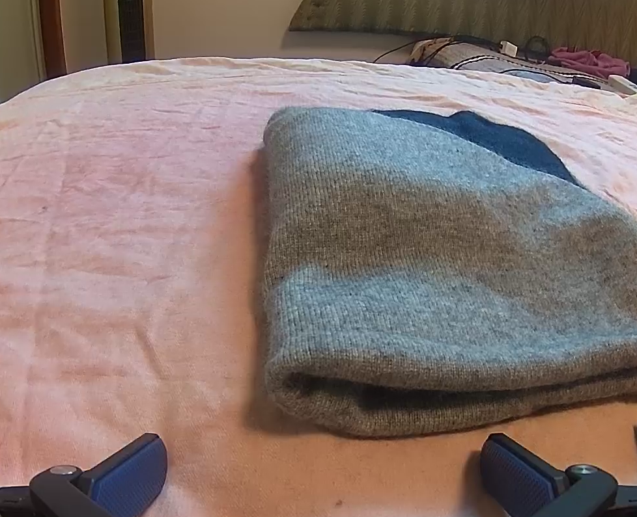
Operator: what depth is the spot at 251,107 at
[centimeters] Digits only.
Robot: 46.3
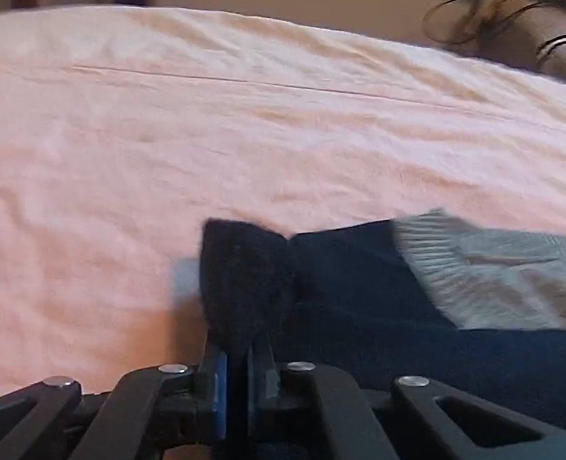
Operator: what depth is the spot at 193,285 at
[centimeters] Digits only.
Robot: 19.9
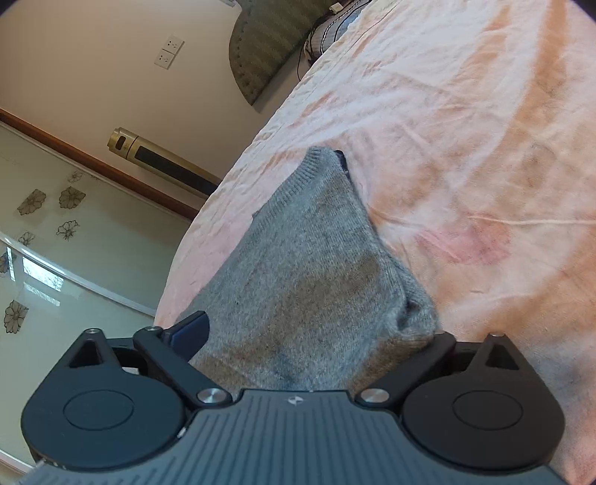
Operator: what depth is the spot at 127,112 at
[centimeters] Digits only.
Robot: 113.3
